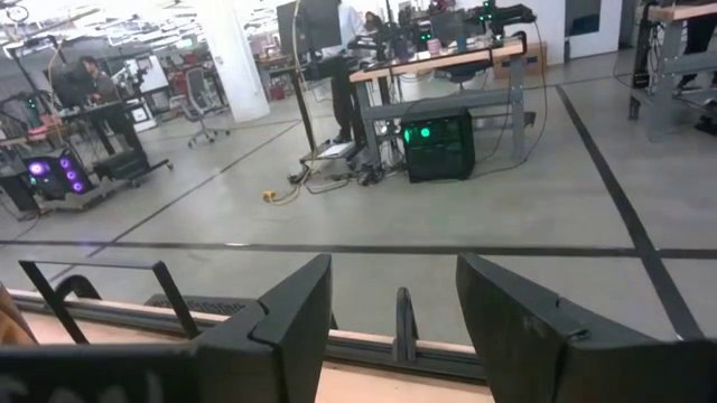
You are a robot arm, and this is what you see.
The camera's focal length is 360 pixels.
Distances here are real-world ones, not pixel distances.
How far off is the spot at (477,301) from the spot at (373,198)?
252 cm
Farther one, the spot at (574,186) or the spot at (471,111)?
the spot at (471,111)
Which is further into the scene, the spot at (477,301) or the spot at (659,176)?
the spot at (659,176)
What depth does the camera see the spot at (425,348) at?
37 cm
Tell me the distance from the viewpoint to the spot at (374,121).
282 cm
